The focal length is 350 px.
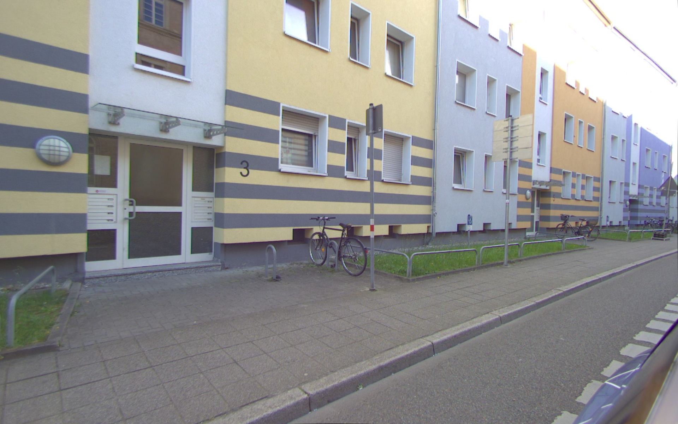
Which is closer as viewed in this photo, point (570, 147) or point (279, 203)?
point (279, 203)

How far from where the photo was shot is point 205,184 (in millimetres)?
6793

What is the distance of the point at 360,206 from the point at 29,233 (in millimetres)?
6367

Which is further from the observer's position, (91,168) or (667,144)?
(667,144)

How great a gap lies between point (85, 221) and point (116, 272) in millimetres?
919

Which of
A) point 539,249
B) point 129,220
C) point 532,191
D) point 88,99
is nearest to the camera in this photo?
point 88,99

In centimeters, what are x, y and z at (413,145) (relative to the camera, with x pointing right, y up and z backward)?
(231, 176, -1025)

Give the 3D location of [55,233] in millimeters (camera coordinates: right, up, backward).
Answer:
(-3901, -346, -4898)

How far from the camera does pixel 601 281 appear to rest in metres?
7.49

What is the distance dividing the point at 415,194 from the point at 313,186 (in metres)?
3.78

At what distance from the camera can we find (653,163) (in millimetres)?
26522

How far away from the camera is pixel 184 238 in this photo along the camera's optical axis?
6494mm

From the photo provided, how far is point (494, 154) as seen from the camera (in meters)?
8.95

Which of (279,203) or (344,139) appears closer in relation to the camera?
(279,203)

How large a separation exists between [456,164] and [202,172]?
9.49 m

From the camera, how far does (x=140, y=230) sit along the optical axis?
595cm

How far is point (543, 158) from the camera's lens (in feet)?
53.6

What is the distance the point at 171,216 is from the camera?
633 centimetres

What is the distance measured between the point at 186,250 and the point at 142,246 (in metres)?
0.75

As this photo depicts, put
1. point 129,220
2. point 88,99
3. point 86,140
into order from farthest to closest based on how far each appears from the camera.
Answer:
point 129,220 > point 86,140 > point 88,99

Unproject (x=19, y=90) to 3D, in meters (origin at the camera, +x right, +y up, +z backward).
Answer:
(-4.13, 1.48, -4.60)

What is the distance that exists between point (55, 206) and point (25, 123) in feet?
3.61

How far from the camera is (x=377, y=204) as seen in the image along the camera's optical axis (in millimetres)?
9350
